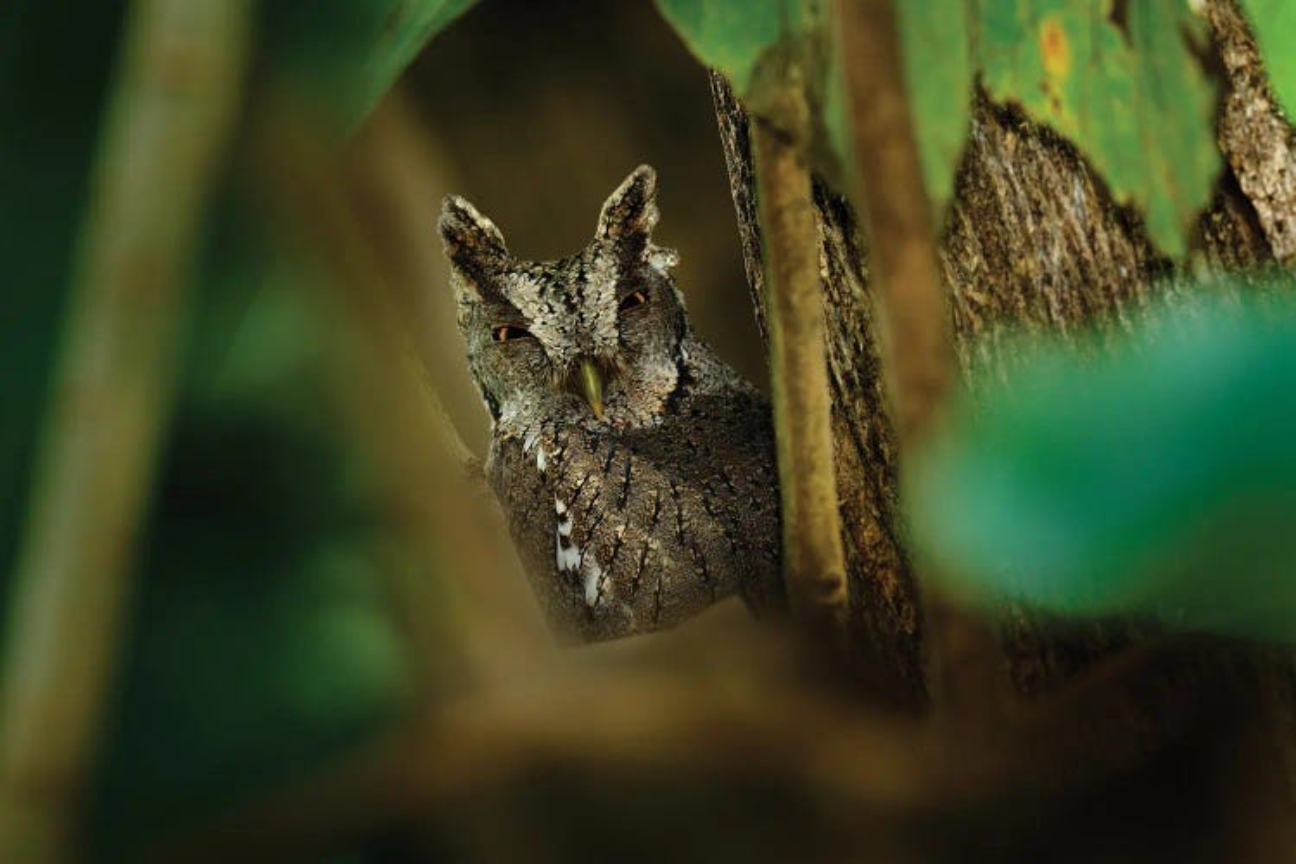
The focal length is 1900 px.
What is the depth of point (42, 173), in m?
0.264
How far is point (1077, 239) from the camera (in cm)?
38.8
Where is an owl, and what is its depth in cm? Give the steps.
Location: (616, 425)
Edges: (460, 197), (692, 612)
Span in the image = sqrt((692 - 460)**2 + (612 - 197)**2) = 475 px
Actual span ~ 13.5 cm
Depth = focal length * actual span / span in the image = 1900 * 13.5 / 475 = 54.0 cm
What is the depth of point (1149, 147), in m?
0.344
